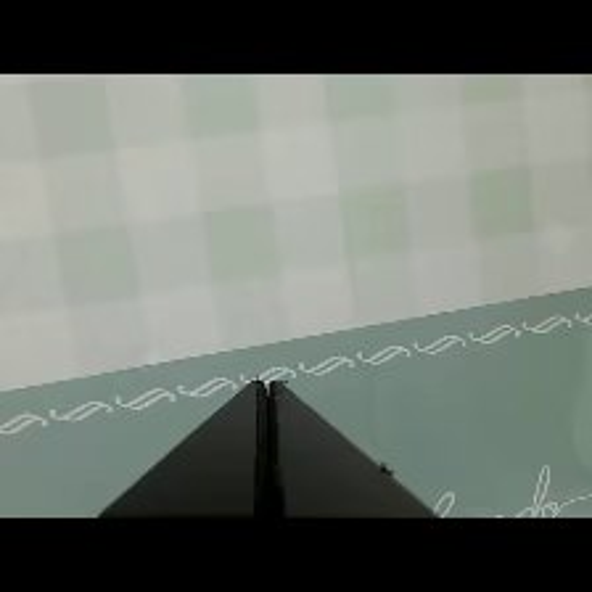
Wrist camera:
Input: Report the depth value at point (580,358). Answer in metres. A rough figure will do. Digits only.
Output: 0.40
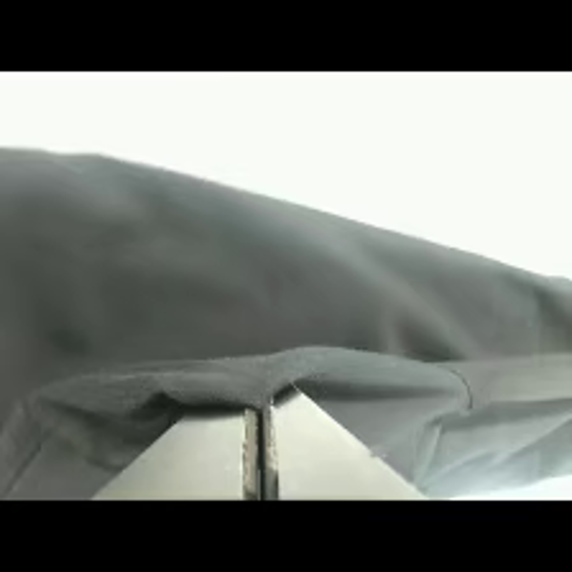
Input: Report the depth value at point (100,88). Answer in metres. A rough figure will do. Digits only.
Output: 0.21
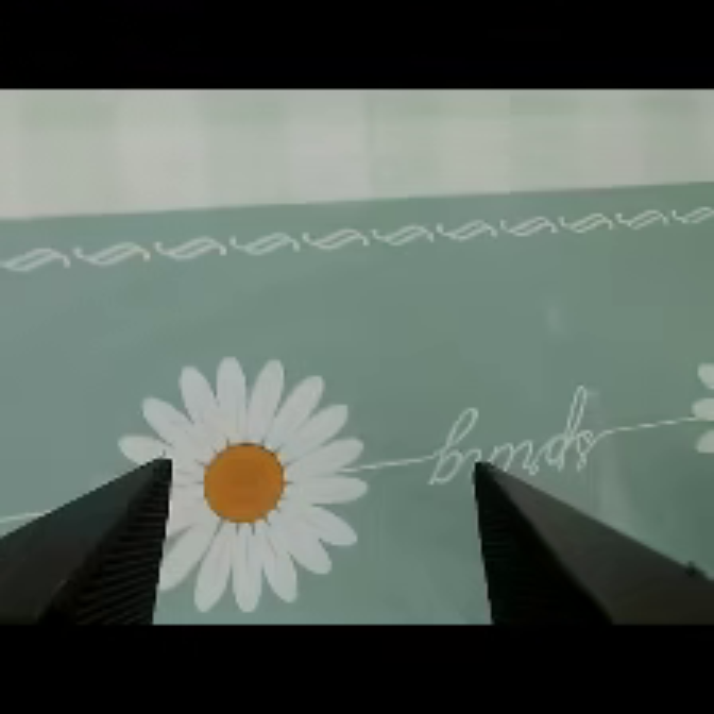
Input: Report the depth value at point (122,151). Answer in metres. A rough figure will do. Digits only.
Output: 0.34
